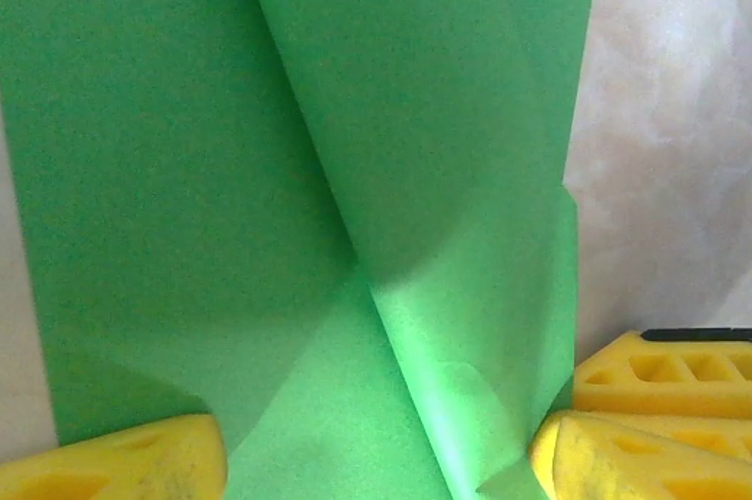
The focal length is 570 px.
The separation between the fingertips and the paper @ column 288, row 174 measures 0.047 m.
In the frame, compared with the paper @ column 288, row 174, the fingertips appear lower.
